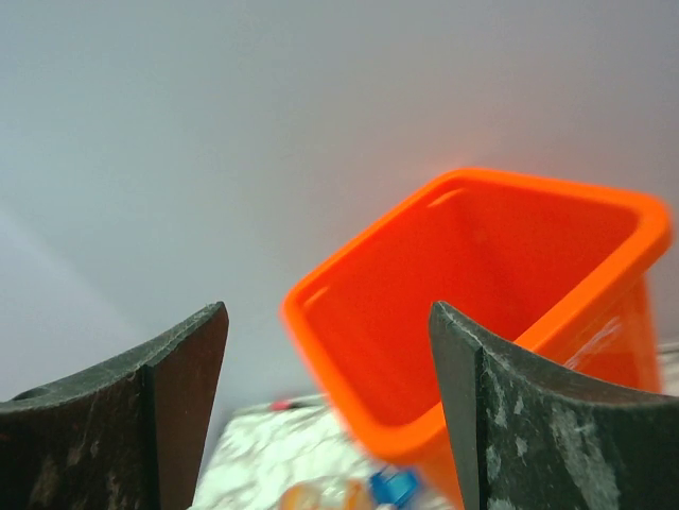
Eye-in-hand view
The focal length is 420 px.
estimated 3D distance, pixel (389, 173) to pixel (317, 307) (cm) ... 22
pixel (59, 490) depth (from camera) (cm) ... 7
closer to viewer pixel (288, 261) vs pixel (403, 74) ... pixel (403, 74)
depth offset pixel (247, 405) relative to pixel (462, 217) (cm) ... 50
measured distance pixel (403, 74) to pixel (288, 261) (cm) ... 37
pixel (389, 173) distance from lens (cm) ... 59
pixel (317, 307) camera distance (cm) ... 51
